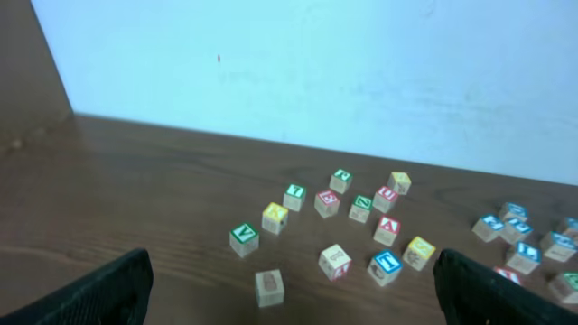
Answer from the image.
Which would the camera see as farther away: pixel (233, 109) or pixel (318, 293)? pixel (233, 109)
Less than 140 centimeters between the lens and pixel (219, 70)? yes
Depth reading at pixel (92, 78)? 62.1 centimeters
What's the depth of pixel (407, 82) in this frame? 55.4 centimeters
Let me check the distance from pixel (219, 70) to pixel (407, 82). 36.6 centimeters
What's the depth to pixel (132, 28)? 55.1 centimeters
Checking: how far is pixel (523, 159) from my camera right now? 62.2 centimeters
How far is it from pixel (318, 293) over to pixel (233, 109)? 40.8 centimeters
